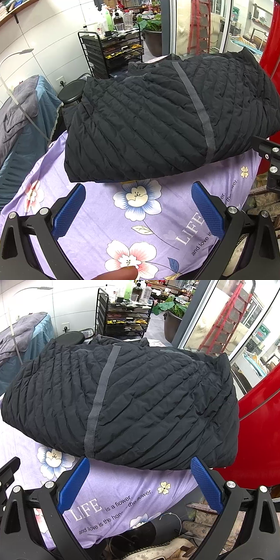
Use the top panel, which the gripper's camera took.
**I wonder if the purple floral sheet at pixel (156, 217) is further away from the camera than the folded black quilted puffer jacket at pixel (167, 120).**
yes

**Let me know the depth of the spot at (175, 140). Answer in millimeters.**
roughly 192 mm

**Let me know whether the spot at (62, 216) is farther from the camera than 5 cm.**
yes

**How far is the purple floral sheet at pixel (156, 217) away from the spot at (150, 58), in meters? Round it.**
roughly 2.64 m

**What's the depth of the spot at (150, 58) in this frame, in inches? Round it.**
roughly 87 in

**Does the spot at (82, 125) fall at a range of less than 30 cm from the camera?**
yes

